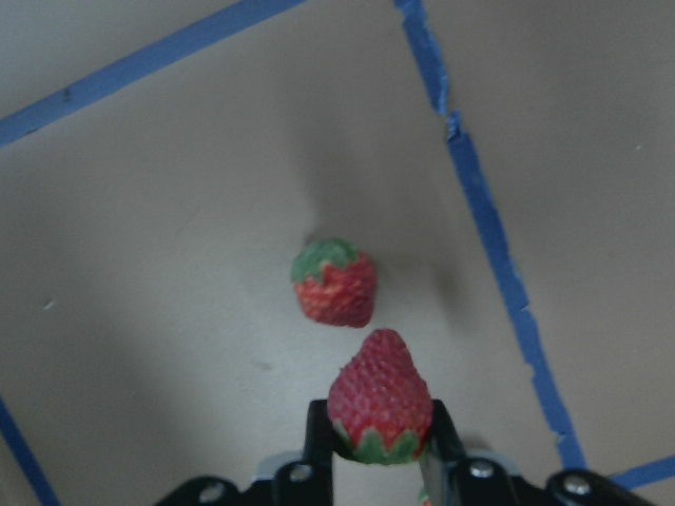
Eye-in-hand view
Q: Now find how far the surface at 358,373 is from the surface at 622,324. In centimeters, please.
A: 12.1
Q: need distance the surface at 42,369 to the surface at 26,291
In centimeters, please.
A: 3.6
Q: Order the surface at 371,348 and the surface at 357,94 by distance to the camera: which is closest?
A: surface at 371,348
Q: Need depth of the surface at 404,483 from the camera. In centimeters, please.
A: 21.5
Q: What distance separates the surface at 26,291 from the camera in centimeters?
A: 21.3
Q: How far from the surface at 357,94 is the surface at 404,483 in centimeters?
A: 16.5
